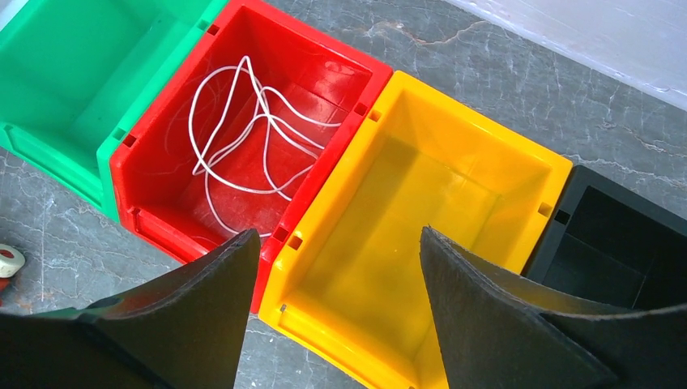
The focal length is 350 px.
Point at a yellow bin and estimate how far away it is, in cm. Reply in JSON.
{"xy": [437, 169], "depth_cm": 28.2}
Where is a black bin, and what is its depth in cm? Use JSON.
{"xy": [609, 254], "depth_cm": 26.2}
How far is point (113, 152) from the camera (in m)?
0.213
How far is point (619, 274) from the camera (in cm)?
26.0
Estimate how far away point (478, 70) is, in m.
0.303
